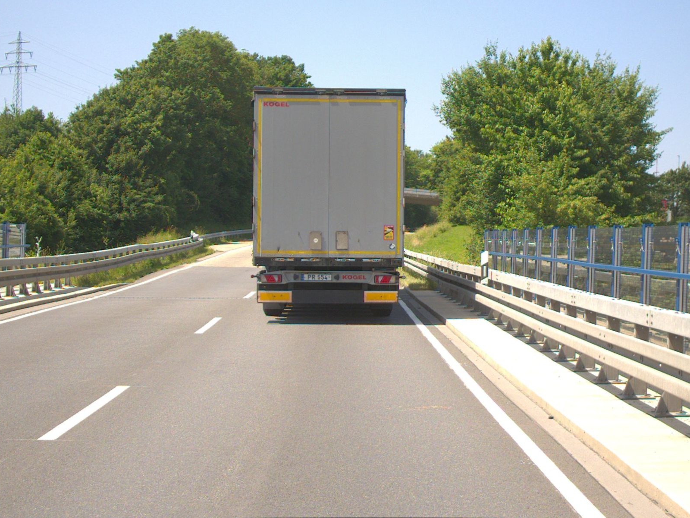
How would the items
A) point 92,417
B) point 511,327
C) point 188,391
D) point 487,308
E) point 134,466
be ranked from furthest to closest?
1. point 487,308
2. point 511,327
3. point 188,391
4. point 92,417
5. point 134,466

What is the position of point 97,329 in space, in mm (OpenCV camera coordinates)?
(-3865, 1084, 23134)

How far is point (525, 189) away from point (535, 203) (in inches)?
153

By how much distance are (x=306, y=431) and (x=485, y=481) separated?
97.2 inches

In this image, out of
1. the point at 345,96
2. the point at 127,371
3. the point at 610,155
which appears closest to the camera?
the point at 127,371

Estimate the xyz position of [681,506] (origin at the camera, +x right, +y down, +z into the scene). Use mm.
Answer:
(1831, 1337, 8034)

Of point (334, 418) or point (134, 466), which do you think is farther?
point (334, 418)

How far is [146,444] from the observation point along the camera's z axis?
10674 mm

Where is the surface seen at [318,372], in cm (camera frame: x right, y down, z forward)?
(-29, 125, 1642)

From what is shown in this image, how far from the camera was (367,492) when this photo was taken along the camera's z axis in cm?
877

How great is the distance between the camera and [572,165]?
5282 centimetres

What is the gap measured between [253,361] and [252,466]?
26.8 feet

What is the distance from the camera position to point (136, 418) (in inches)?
478

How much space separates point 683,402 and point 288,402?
12.1 feet

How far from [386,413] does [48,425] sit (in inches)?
113

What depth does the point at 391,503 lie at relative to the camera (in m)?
8.37

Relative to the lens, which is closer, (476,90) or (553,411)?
(553,411)

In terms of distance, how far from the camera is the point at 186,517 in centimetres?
796

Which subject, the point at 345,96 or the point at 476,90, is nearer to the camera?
the point at 345,96

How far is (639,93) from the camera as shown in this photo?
55.7 meters

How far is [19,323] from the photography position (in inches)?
957

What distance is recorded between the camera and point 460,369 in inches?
659

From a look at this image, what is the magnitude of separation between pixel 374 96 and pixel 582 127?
30.9m
